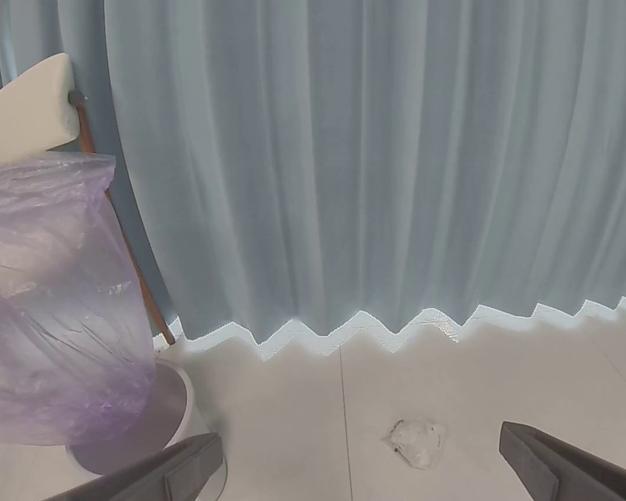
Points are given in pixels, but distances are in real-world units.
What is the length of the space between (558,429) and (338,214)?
68.9 cm

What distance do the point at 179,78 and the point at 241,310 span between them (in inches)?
22.40

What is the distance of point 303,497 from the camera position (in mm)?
452

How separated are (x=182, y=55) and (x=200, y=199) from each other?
31.9 cm

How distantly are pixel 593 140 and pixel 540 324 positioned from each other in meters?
0.542

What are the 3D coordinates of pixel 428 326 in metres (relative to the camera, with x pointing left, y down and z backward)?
(-0.327, 0.215, -0.812)

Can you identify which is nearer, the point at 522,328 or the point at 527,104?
the point at 527,104

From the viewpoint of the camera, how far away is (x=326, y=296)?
0.740 meters

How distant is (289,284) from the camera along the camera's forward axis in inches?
32.36

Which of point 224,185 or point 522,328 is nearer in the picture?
point 224,185

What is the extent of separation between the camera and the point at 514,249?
2.244 feet

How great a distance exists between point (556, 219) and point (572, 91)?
0.314 m

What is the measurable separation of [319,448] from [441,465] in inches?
9.67

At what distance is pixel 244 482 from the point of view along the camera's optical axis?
491 millimetres

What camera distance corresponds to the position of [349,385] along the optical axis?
0.672m

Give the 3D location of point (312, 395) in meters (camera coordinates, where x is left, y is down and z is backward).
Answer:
(0.008, 0.332, -0.661)

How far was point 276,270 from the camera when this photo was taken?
2.578 ft

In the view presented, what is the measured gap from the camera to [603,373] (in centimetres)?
52.9

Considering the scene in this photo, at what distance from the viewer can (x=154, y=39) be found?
0.544 m

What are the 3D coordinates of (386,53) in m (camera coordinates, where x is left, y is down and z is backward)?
(-0.128, -0.389, -0.538)
